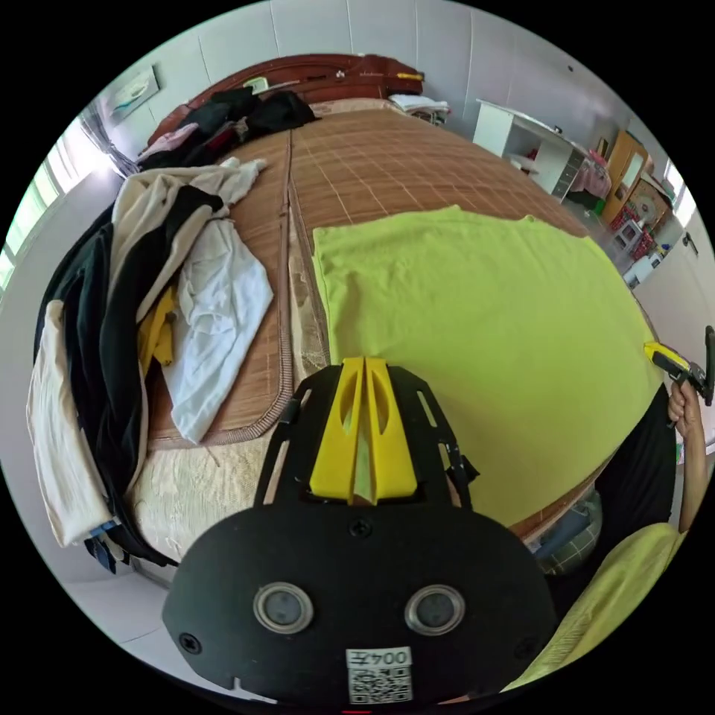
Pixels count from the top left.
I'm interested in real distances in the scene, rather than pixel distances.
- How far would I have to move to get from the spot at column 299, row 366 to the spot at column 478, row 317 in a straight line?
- The direct distance between the spot at column 299, row 366 and the spot at column 478, row 317 works out to 19.8 centimetres.
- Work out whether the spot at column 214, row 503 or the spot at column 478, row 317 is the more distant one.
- Given the spot at column 214, row 503 and the spot at column 478, row 317, the farther one from the lens is the spot at column 478, row 317.
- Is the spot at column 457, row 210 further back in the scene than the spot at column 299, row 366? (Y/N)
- Y.
